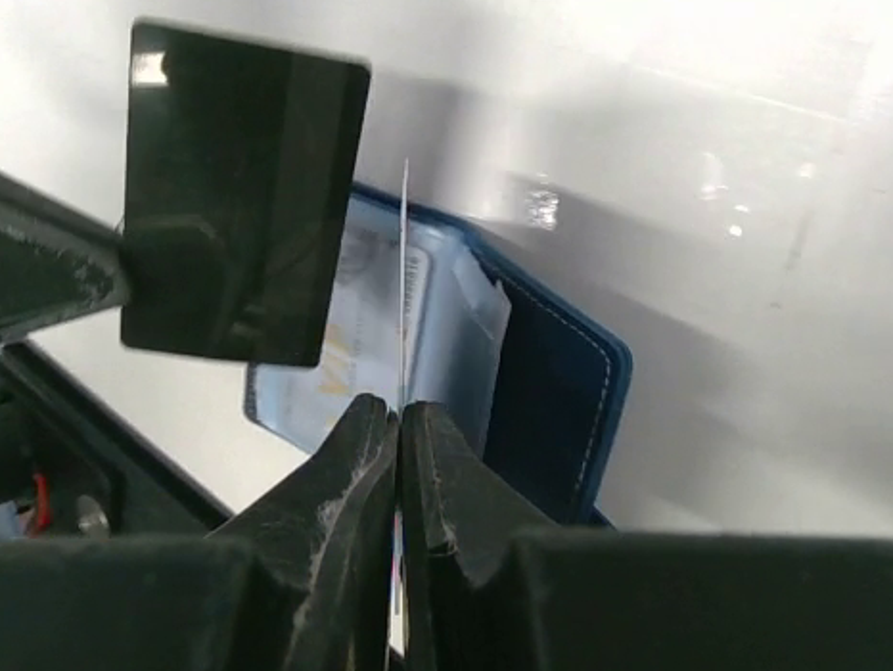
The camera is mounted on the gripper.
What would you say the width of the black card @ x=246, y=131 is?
5.1 cm, roughly.

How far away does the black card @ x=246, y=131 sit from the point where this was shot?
Maybe 16.1 cm.

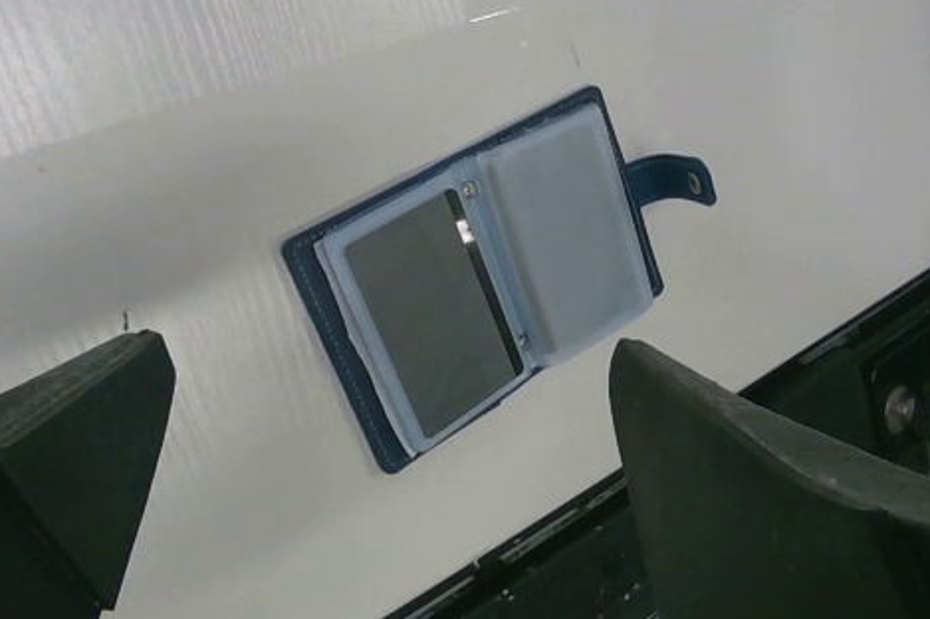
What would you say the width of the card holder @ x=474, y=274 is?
9.6 cm, roughly.

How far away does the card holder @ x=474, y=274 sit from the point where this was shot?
Maybe 30.9 cm.

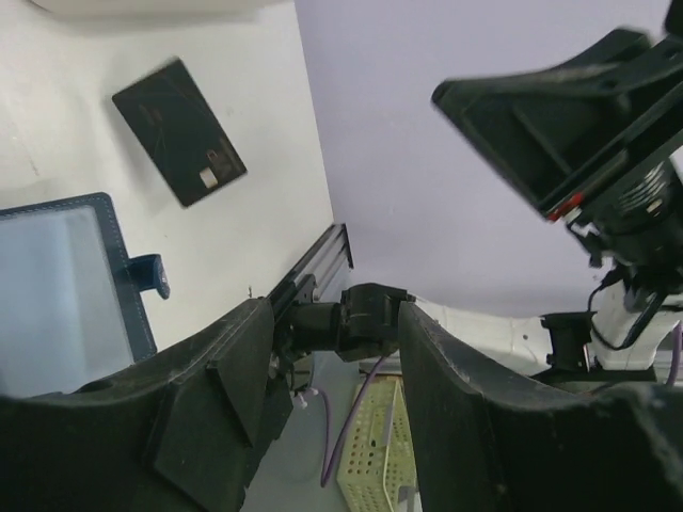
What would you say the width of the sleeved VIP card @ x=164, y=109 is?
5.6 cm, roughly.

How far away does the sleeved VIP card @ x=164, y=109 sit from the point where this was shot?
Maybe 28.9 cm.

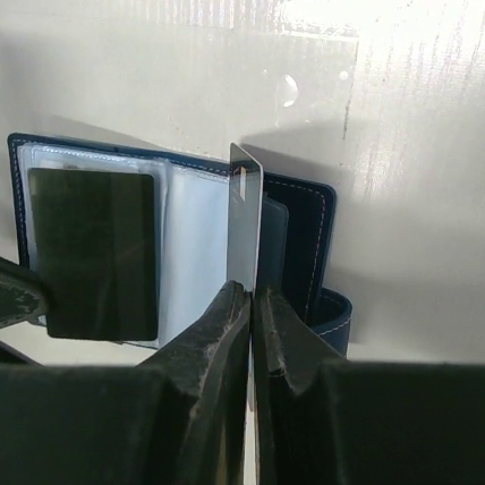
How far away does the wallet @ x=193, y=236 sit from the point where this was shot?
Maybe 19.1 cm.

